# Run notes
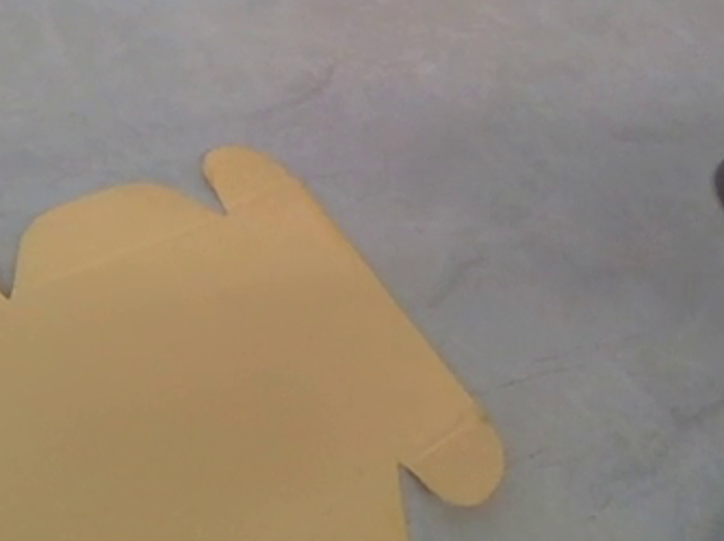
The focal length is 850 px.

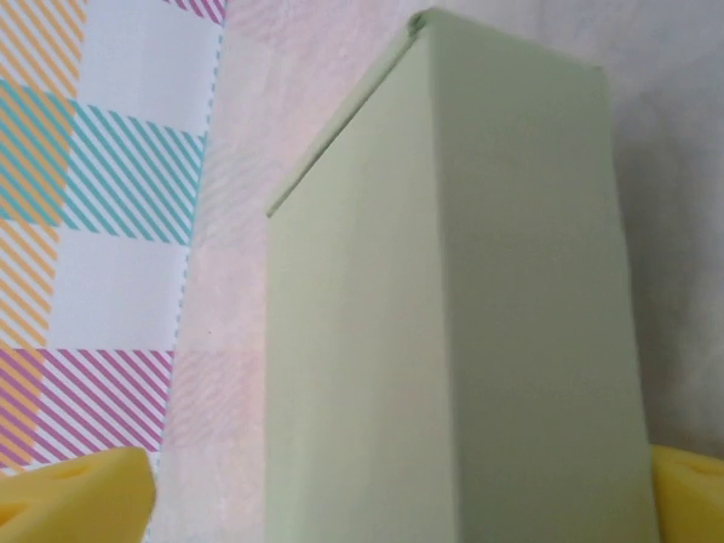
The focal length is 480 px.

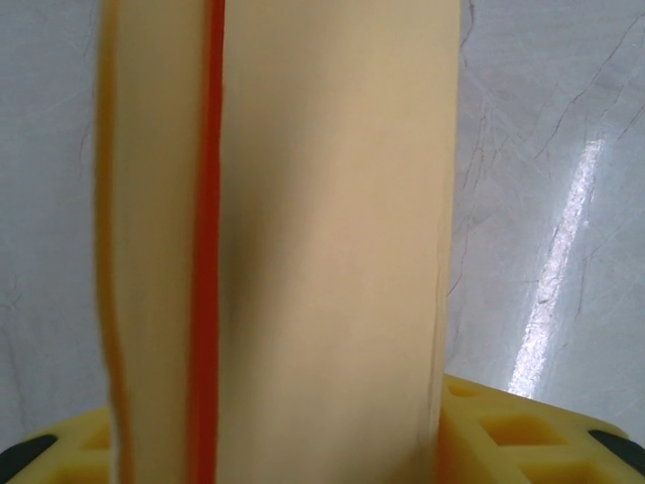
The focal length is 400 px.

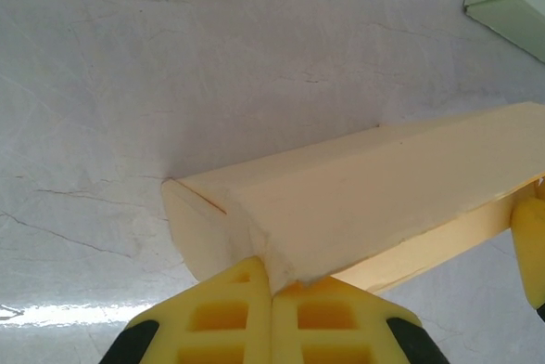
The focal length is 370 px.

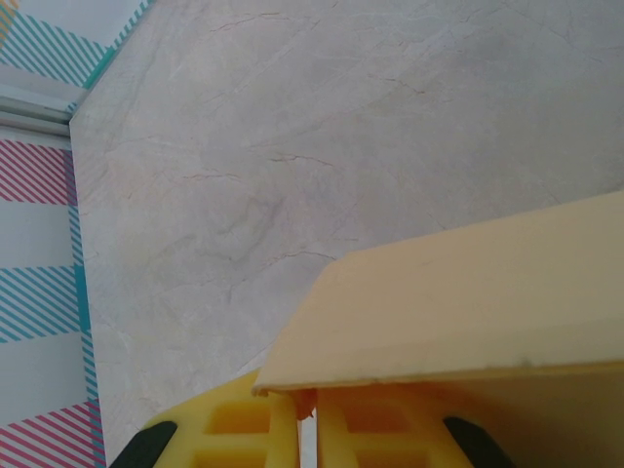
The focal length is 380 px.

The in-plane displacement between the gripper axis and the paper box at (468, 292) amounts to 2.6 cm right and 3.6 cm up.
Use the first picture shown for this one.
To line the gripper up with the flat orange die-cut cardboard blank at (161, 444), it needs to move 6.9 cm left.
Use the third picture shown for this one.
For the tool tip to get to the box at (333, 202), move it 0.2 cm right, 5.0 cm up and 0.7 cm back.
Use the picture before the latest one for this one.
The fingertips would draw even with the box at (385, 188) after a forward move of 1.8 cm.
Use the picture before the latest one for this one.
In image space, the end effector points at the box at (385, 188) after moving up.
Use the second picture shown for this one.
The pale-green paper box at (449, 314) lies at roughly 6.9 cm from the camera.
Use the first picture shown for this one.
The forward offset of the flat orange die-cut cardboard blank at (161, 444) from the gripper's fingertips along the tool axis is 17.8 cm.
